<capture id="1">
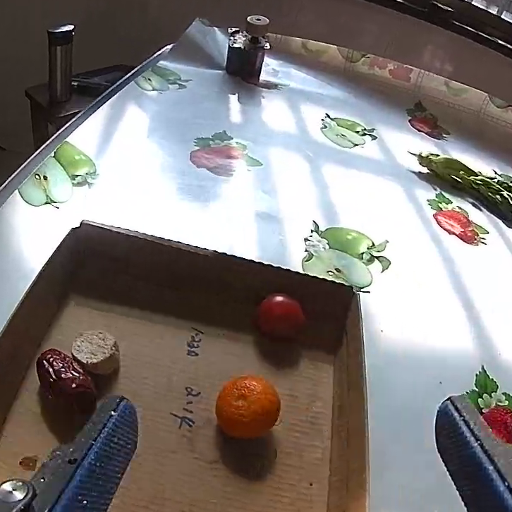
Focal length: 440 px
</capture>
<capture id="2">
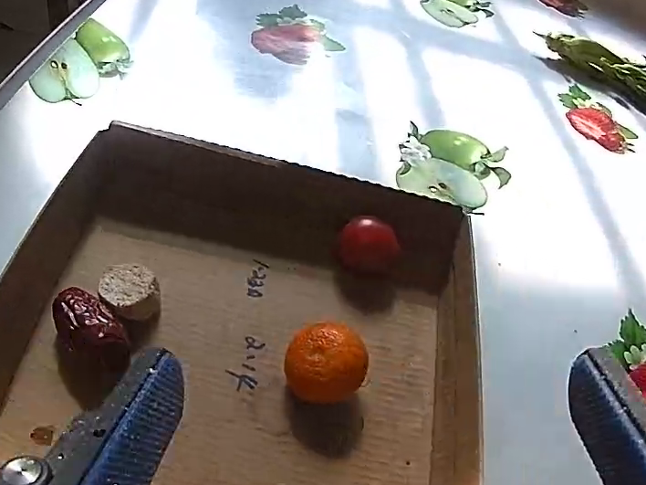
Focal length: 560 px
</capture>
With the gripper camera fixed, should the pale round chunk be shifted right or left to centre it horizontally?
right
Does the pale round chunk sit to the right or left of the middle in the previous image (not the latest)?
left
